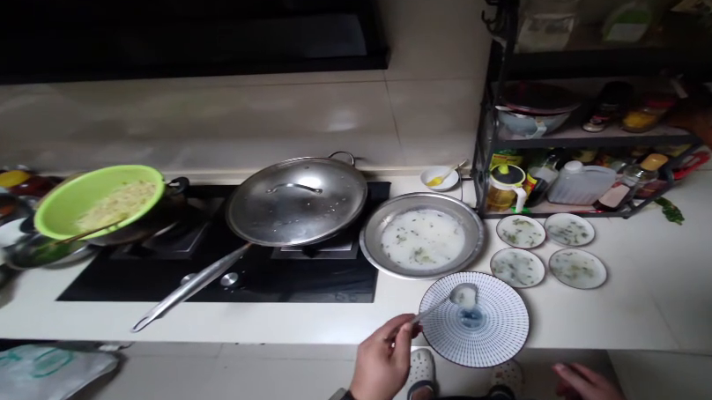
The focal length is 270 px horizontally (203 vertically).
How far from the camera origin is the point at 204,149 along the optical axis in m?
1.173

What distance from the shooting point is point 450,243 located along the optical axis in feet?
2.163

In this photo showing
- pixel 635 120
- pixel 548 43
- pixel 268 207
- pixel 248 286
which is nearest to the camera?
pixel 548 43

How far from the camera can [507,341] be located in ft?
1.486

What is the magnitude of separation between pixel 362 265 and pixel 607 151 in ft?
2.400

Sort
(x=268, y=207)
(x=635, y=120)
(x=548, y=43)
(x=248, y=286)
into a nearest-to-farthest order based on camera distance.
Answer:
1. (x=548, y=43)
2. (x=635, y=120)
3. (x=268, y=207)
4. (x=248, y=286)

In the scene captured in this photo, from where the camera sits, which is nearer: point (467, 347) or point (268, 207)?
point (467, 347)

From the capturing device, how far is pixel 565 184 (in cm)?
55.9

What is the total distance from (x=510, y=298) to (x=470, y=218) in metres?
0.244

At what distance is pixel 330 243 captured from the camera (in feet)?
2.575

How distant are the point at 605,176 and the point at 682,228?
0.311 m

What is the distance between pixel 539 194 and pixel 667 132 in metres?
0.297

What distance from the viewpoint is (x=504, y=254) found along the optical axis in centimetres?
57.2

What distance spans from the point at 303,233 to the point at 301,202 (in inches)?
3.64

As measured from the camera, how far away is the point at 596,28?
33.6cm

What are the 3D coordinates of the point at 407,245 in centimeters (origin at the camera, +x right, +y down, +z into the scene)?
(13.4, 15.5, 69.2)

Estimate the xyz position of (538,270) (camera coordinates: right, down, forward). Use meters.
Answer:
(0.399, 0.210, 0.530)

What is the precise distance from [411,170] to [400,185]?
0.231 feet

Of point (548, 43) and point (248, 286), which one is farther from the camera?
point (248, 286)

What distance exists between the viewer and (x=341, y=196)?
2.184 ft

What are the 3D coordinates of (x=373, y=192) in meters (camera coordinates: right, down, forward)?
(0.059, -0.031, 0.861)

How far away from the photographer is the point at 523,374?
103.6 centimetres
